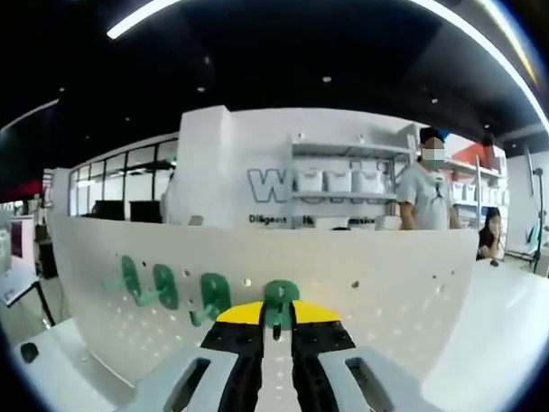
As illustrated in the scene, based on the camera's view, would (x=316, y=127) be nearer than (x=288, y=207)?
No

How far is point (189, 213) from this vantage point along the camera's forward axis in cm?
248.4

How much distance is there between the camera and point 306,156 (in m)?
2.450

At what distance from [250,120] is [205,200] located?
1.340m

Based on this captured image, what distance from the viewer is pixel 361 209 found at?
2468 mm

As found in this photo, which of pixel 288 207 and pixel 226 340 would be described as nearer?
pixel 226 340

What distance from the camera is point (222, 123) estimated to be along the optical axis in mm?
2488

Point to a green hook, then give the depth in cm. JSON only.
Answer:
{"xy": [278, 302], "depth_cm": 12.4}

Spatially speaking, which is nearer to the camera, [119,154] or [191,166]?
[191,166]

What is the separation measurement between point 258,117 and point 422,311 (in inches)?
114.83

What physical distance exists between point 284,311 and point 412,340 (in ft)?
0.435

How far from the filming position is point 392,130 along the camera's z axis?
7.736 feet

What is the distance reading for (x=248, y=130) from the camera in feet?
8.732

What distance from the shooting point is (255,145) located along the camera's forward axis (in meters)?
2.651

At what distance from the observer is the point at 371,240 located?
0.384ft

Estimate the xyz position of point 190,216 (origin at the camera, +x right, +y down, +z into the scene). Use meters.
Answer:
(-1.172, 0.137, 2.478)

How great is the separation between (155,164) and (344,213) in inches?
143.14

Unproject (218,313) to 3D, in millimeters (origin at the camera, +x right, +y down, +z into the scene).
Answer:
(-46, 87, 132)
